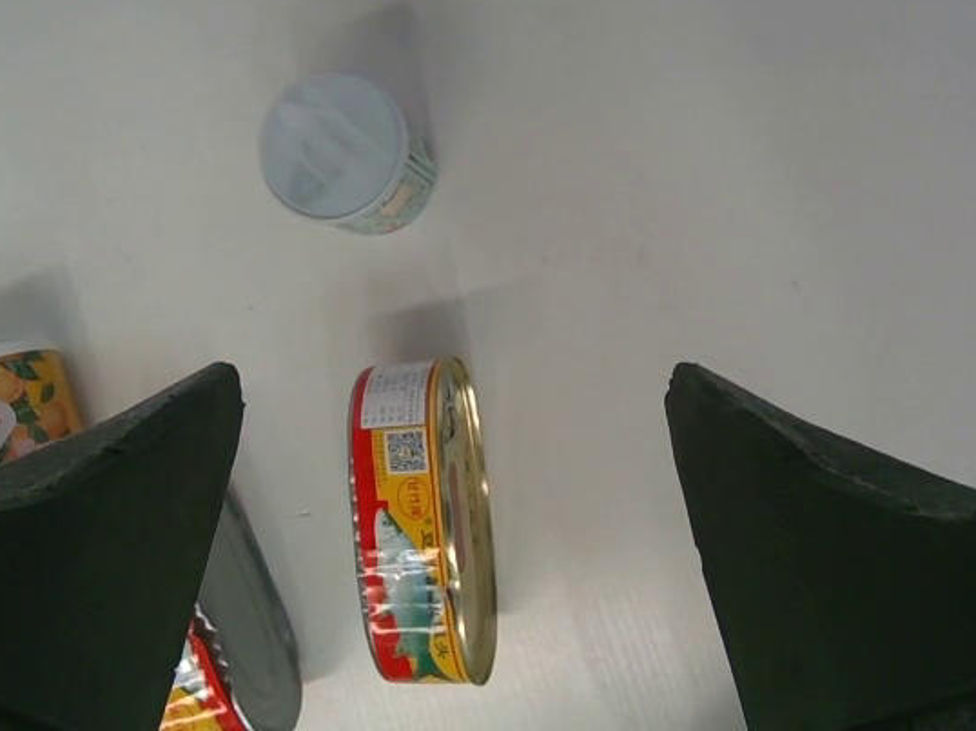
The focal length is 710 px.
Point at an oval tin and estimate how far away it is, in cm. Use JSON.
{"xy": [419, 525], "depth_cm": 29.5}
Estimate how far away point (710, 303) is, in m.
0.34
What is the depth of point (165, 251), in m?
0.40
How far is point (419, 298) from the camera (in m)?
0.37
